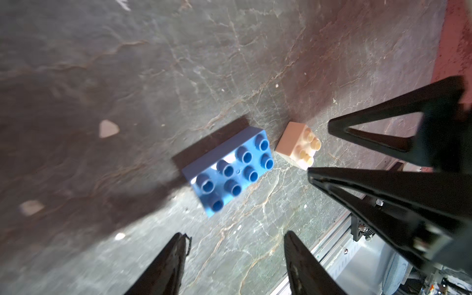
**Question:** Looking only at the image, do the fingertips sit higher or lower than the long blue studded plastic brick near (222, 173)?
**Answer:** lower

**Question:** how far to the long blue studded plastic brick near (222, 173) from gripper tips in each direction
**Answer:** 0.8 cm to the left, 2.5 cm up, 2.6 cm forward

